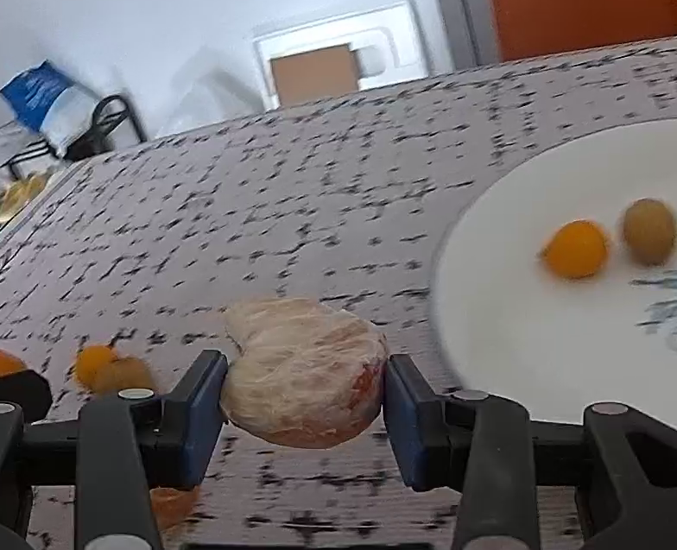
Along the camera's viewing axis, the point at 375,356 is 5 in out.
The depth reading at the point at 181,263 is 15 in.
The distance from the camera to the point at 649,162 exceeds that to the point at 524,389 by 3 in.
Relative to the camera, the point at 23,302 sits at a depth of 16 in.
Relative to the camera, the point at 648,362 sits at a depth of 8 in.
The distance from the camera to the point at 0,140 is 76 in.
